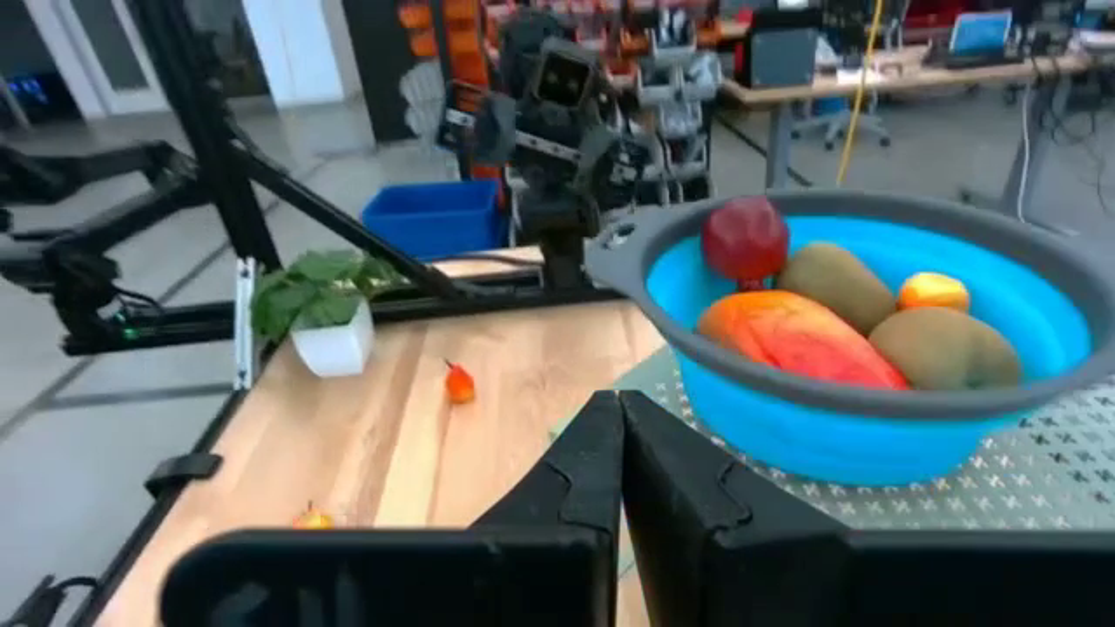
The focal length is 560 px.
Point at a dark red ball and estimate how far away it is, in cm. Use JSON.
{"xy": [748, 235], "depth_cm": 30.0}
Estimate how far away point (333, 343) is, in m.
0.588
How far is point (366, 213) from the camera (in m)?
2.400
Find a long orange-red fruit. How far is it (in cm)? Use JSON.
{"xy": [793, 337], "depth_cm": 25.4}
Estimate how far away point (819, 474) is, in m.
0.241
